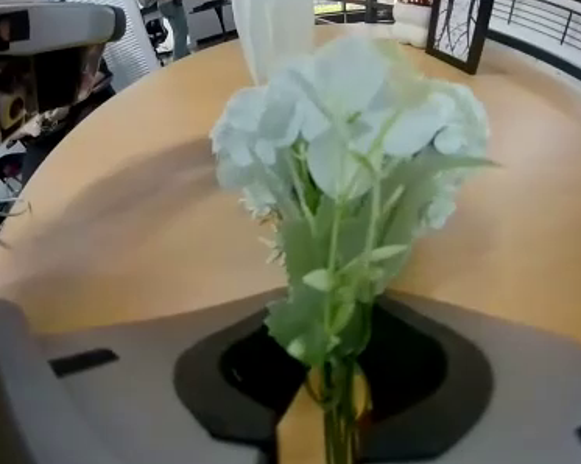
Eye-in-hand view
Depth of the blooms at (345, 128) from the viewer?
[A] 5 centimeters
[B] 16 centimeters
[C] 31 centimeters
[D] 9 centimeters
[D] 9 centimeters
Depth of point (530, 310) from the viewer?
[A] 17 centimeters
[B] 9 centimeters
[B] 9 centimeters
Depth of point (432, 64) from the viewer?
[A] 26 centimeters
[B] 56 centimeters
[A] 26 centimeters
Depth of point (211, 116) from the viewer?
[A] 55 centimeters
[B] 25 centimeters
[B] 25 centimeters
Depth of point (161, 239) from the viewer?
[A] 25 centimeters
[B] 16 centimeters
[B] 16 centimeters
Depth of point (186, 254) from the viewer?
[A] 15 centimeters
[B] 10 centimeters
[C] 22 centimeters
[A] 15 centimeters
